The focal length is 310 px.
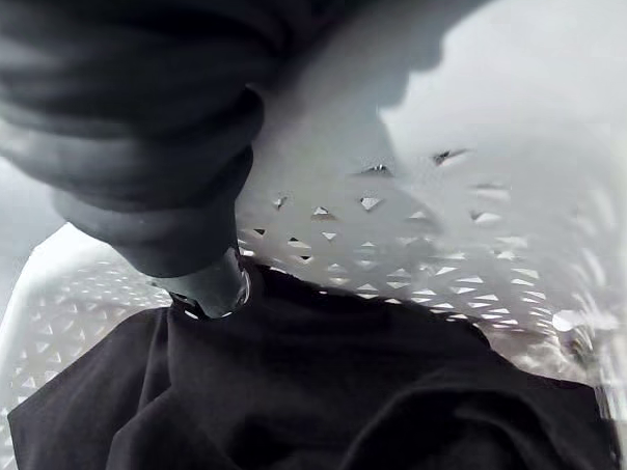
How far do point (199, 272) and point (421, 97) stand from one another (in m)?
0.068

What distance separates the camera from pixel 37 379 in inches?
6.08

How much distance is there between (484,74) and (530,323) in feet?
0.366

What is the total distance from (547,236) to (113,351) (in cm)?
17.8

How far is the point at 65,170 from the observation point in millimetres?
51

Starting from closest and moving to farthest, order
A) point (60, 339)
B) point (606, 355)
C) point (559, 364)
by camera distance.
point (606, 355)
point (559, 364)
point (60, 339)

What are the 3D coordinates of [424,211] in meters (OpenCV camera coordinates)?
(0.028, -0.006, 0.082)

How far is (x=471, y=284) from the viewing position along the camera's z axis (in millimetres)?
110

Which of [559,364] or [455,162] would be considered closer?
[455,162]

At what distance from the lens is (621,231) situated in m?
0.074

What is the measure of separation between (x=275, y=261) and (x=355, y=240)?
0.111 feet

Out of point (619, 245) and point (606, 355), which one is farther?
point (606, 355)

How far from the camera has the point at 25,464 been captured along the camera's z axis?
5.01 inches

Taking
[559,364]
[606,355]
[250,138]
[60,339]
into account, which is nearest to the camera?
[250,138]

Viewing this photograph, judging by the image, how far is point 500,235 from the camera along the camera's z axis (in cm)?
8.4

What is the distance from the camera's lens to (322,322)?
126mm

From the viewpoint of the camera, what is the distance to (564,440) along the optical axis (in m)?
0.104

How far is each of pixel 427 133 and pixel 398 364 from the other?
0.091 m

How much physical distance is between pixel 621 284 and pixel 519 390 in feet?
0.171

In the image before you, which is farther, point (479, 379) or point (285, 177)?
point (479, 379)

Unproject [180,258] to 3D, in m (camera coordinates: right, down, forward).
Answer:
(-0.034, 0.006, 0.077)

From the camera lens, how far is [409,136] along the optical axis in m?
0.064

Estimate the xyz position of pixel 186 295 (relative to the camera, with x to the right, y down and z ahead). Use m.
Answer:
(-0.040, 0.019, 0.096)
